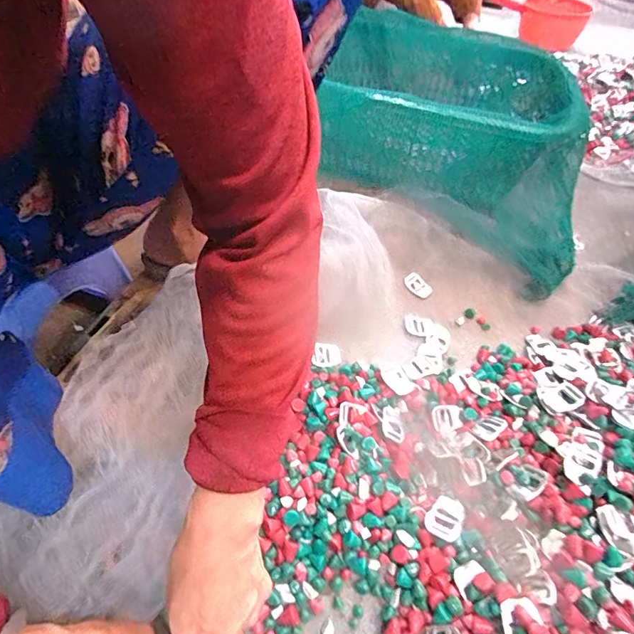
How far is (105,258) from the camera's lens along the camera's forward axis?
0.581 m

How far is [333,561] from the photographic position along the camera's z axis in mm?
384

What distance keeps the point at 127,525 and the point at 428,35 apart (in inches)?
38.59

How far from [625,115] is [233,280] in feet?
3.411

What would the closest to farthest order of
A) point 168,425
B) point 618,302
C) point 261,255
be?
point 261,255 → point 168,425 → point 618,302

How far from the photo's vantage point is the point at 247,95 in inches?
7.35

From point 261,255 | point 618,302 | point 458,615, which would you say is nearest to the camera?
point 261,255

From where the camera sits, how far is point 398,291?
0.603 m

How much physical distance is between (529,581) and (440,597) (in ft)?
0.244

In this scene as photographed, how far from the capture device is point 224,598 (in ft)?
0.961

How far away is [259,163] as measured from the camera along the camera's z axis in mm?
213

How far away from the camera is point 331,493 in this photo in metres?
0.404

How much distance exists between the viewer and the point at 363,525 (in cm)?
40.1

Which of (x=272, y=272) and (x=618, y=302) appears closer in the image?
(x=272, y=272)

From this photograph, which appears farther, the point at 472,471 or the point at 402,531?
the point at 472,471

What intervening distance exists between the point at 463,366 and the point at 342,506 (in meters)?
0.237

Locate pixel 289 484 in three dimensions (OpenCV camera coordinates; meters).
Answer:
(-0.026, 0.160, 0.405)

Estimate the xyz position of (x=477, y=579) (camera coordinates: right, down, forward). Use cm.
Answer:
(13.4, 22.0, 35.7)

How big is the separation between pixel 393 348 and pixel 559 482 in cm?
22.3

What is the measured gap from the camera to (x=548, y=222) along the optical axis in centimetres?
69.0

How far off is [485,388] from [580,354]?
0.143m

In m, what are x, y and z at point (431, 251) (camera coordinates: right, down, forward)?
(0.172, -0.098, 0.649)

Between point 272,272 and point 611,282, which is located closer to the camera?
point 272,272
